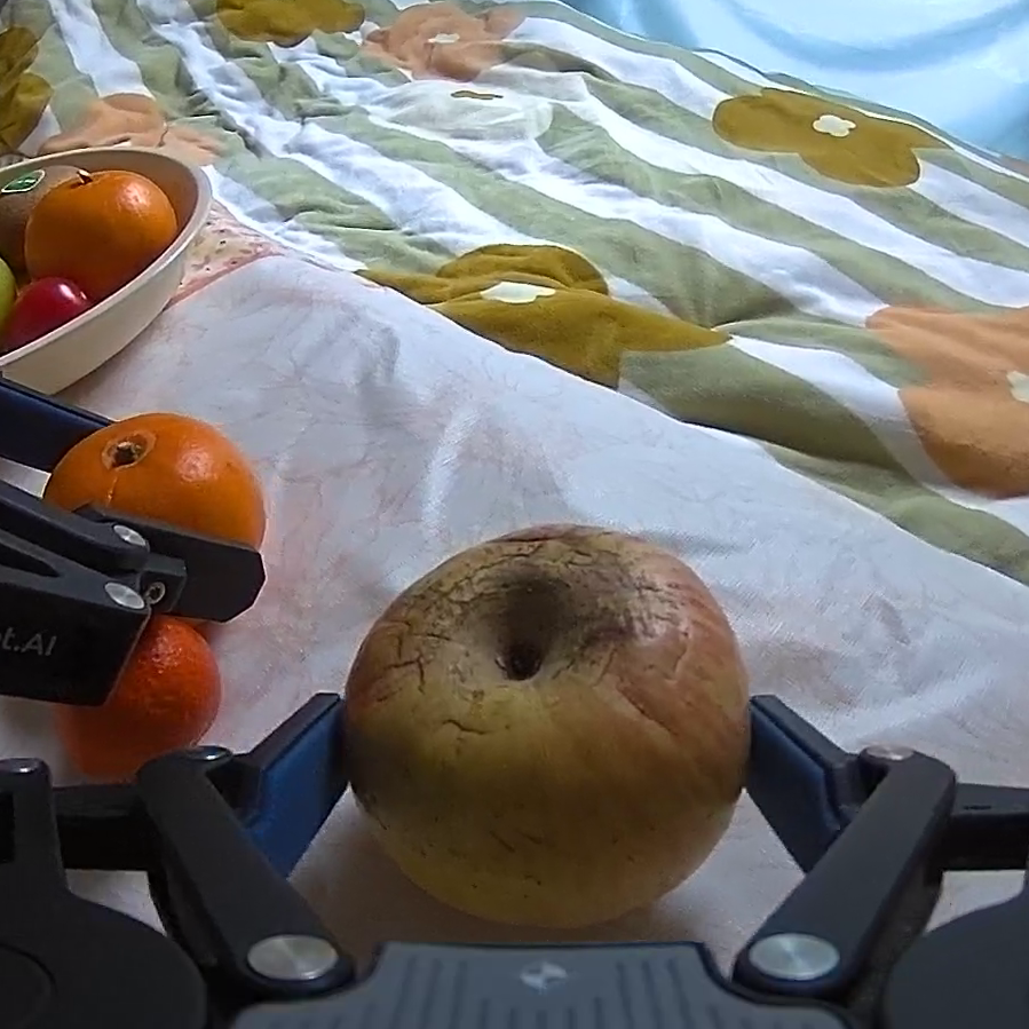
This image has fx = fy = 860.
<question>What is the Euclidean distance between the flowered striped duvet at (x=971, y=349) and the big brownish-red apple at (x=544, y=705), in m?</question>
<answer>0.639 m</answer>
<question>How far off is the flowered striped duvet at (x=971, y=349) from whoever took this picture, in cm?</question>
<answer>62.3 cm</answer>
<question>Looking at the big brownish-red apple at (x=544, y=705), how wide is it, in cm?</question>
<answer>5.9 cm</answer>
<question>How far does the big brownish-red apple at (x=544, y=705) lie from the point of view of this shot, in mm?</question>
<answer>111 mm</answer>
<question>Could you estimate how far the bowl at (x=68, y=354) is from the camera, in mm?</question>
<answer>243 mm</answer>
